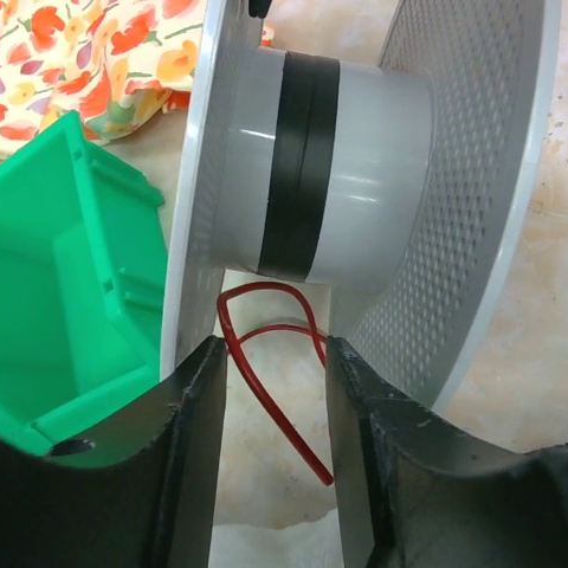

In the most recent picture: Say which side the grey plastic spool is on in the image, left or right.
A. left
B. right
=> B
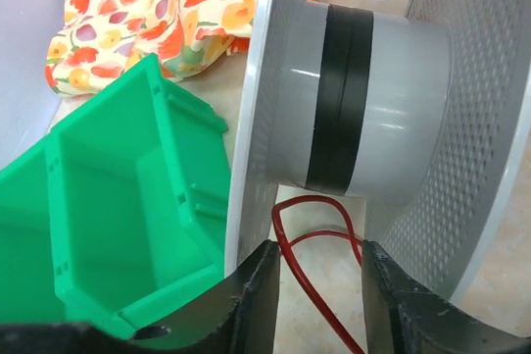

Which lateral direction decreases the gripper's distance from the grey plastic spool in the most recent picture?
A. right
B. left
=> A
